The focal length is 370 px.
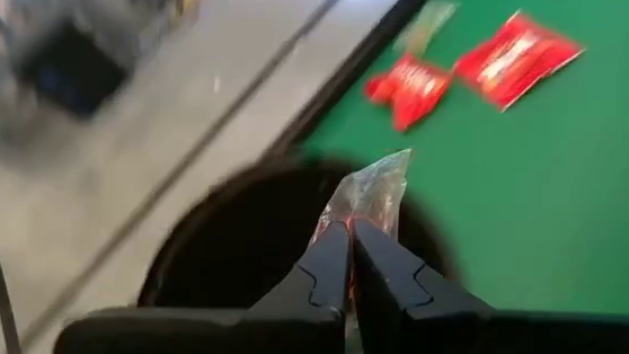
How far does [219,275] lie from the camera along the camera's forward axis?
0.837ft

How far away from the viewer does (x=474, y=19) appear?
1.302ft

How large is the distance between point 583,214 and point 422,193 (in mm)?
114

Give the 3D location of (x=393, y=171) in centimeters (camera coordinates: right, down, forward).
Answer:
(2.8, -0.2, 12.9)

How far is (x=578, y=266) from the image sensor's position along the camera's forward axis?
0.825 ft

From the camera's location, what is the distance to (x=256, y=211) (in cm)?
24.8

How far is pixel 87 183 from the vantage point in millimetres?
2097

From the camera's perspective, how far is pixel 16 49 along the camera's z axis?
2.223m

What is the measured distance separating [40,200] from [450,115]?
2671 mm

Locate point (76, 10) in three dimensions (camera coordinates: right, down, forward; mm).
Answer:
(-1576, -1098, 2325)

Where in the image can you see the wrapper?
[357, 219]

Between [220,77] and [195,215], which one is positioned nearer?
[195,215]

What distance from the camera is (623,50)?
0.316 metres

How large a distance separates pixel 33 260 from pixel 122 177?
2.225 ft

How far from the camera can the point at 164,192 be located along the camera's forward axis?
1.776 meters

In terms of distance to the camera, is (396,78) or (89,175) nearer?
(396,78)

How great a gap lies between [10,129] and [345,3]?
259.9cm
